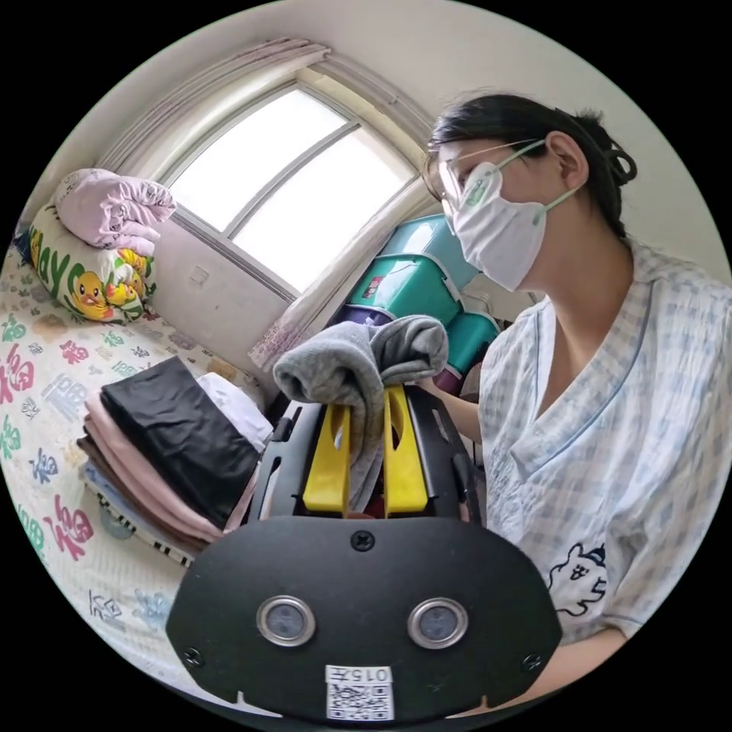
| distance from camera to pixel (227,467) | 0.39m |
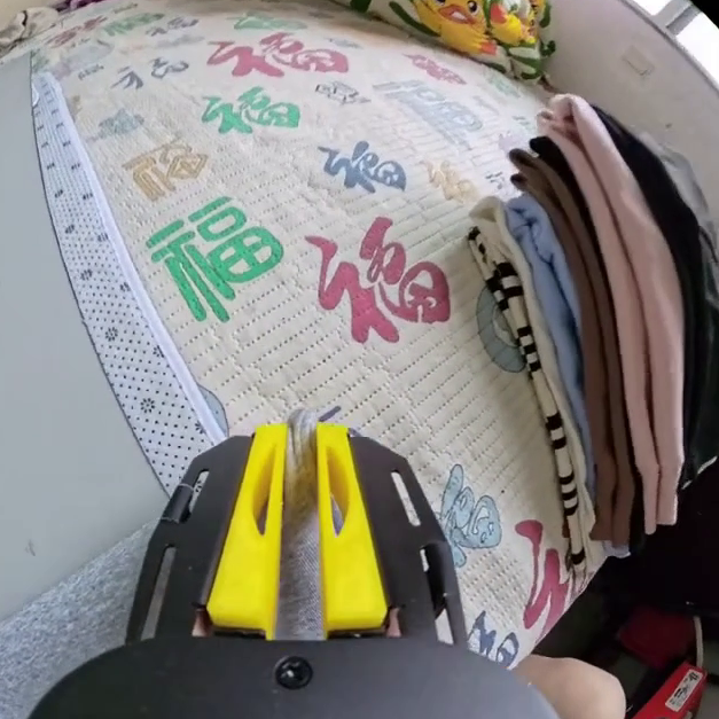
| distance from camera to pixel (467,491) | 0.24m |
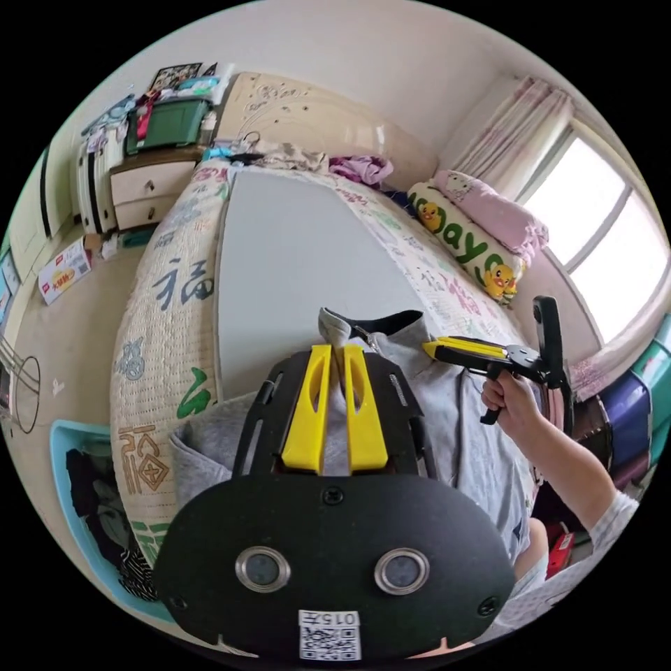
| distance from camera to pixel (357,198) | 0.90m |
